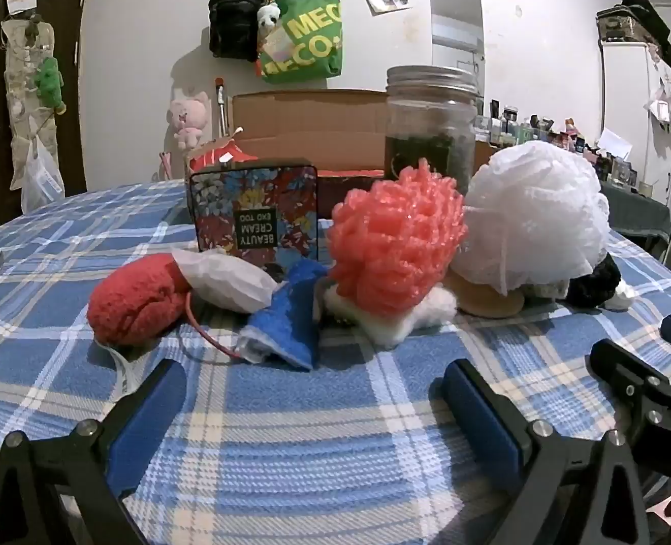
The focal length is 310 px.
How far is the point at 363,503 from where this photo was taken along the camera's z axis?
0.223 feet

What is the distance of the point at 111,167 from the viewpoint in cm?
120.0

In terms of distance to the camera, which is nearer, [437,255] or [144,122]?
[437,255]

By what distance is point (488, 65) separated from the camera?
1168 mm

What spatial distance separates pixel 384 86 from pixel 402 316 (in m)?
1.391

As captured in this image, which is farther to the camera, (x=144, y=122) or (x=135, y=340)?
(x=144, y=122)

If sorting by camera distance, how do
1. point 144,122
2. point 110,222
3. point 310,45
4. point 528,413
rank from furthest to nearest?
1. point 144,122
2. point 310,45
3. point 110,222
4. point 528,413

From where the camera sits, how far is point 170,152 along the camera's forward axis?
4.015ft

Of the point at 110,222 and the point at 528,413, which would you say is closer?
the point at 528,413

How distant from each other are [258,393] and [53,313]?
143mm

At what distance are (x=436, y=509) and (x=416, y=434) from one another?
28 millimetres

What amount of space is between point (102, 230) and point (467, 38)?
1649 millimetres

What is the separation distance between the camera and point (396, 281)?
0.099m

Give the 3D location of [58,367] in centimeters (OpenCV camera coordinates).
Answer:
(-12.6, 4.4, 9.6)

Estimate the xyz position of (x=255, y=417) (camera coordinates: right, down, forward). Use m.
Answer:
(-0.026, 0.049, 0.094)

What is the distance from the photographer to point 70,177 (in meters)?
1.053

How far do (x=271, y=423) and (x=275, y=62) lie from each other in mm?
1235

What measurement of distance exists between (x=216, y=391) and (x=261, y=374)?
19 millimetres

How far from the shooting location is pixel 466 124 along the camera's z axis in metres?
0.153

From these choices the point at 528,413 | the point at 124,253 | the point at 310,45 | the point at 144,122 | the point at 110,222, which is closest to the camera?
the point at 528,413

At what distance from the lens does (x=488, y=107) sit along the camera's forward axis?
50.00 inches

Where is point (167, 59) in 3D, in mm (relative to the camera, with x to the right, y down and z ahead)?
(-738, -974, 1013)

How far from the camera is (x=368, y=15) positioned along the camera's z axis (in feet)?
3.399
